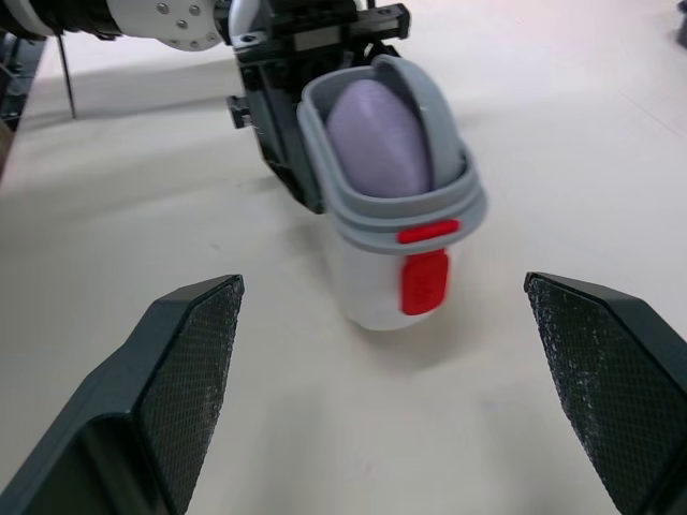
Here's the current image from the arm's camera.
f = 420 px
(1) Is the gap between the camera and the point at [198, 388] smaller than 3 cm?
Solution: No
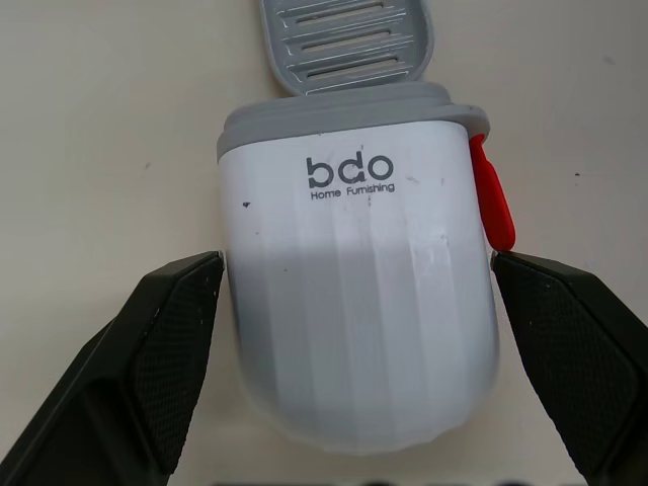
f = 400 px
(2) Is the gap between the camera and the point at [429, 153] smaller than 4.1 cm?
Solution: No
